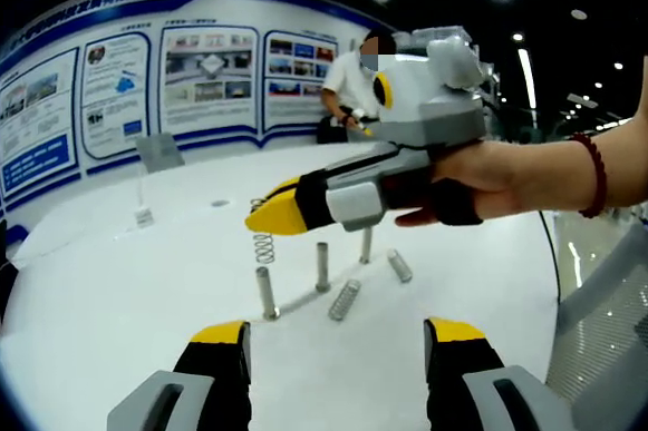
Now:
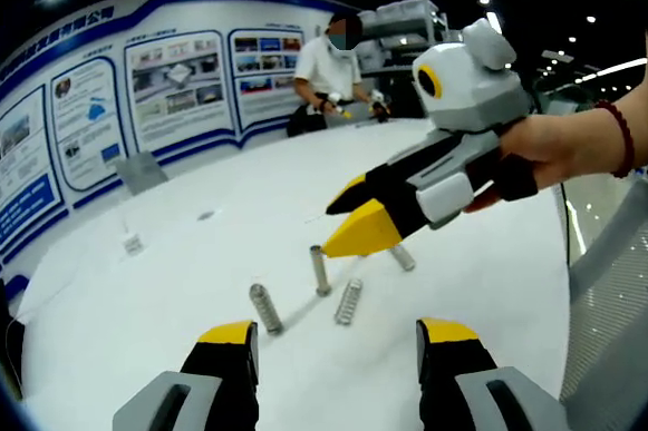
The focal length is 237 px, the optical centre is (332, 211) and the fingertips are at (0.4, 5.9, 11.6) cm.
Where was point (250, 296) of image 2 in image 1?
[255, 275]
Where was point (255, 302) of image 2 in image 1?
[259, 281]
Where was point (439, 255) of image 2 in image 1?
[435, 272]
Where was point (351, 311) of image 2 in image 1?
[345, 308]
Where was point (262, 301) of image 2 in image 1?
[264, 281]
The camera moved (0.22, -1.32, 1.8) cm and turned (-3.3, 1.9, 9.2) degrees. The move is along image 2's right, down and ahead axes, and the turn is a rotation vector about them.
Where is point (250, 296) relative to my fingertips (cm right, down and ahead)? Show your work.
Match in image 1: (255, 275)
Lens distortion: too large to triangulate
Depth by eye ≈ 17.1 cm
Right of the camera ≈ -6.5 cm
Down from the camera ≈ 6.7 cm
From the fingertips = (right, down, depth) - fingertips = (-6.5, 6.7, 17.1) - (0.4, 5.9, 11.6) = (-6.9, 0.8, 5.5) cm
Between the fingers? no
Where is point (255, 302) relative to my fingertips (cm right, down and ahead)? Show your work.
Match in image 1: (259, 281)
Lens distortion: too large to triangulate
Depth by eye ≈ 17.2 cm
Right of the camera ≈ -6.1 cm
Down from the camera ≈ 7.2 cm
From the fingertips = (right, down, depth) - fingertips = (-6.1, 7.2, 17.2) - (0.4, 5.9, 11.6) = (-6.5, 1.3, 5.6) cm
Between the fingers? no
